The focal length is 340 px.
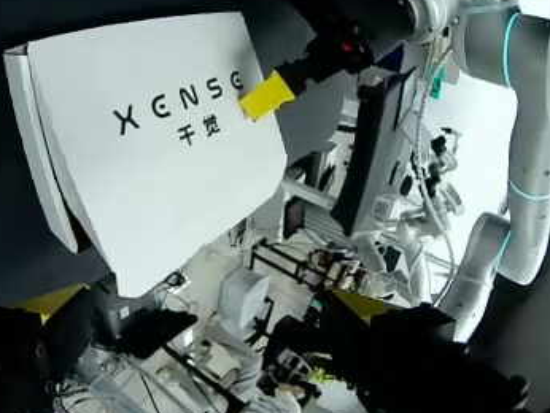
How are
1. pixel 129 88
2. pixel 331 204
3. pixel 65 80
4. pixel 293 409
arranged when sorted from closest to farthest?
pixel 65 80, pixel 129 88, pixel 331 204, pixel 293 409

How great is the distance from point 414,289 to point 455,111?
11.511 feet

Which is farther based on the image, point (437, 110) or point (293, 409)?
point (437, 110)

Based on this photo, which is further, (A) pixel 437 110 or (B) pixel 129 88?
(A) pixel 437 110

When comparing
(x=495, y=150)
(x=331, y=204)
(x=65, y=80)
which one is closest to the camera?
(x=65, y=80)

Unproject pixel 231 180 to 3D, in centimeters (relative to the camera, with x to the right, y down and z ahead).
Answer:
(-3.3, -2.0, 25.3)

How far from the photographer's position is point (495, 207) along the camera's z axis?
13.151ft

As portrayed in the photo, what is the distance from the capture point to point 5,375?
4.7 centimetres

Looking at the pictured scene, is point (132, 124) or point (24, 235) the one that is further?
point (24, 235)

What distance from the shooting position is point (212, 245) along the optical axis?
80.74 inches

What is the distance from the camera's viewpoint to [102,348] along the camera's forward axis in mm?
1115

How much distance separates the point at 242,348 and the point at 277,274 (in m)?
1.215

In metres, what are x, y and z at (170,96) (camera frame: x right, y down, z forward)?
(-0.066, -0.072, 0.202)

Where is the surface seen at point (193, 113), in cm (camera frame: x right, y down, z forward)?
(-5.5, -6.4, 21.8)

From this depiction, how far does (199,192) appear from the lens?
22.8 cm

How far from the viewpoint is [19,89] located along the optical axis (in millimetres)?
134

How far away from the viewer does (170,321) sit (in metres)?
1.080

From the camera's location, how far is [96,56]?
0.156 metres

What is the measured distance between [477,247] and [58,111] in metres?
0.638

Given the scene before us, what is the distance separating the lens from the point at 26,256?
0.682ft

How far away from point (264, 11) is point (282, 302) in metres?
4.054

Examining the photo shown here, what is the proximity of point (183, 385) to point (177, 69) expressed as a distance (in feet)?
8.115

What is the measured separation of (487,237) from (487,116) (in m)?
4.201
